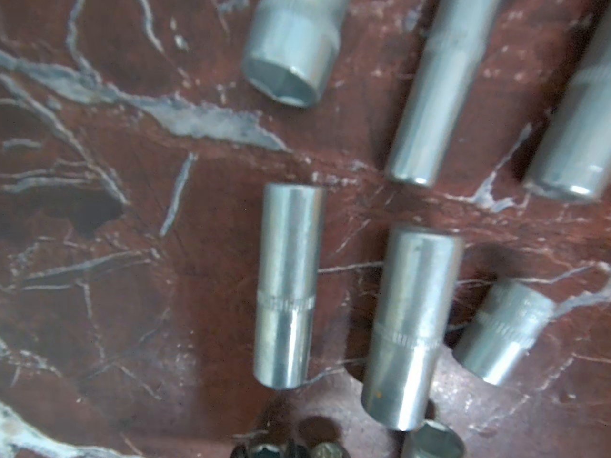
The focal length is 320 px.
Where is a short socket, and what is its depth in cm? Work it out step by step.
Location: (514, 314)
Endpoints: (475, 374), (530, 288)
Apparent span = √((530 − 475)² + (374 − 288)²) = 102 px
True span ≈ 2.4 cm
Distance = focal length × true span ÷ apparent span = 320 × 2.4 ÷ 102 = 7.5 cm
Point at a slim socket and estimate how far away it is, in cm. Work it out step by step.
Location: (422, 251)
Endpoints: (391, 428), (428, 229)
Apparent span = √((428 − 391)² + (428 − 229)²) = 202 px
True span ≈ 4.9 cm
Distance = focal length × true span ÷ apparent span = 320 × 4.9 ÷ 202 = 7.8 cm
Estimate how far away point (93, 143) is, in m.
0.081
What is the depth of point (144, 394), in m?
0.100
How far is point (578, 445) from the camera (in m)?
0.103
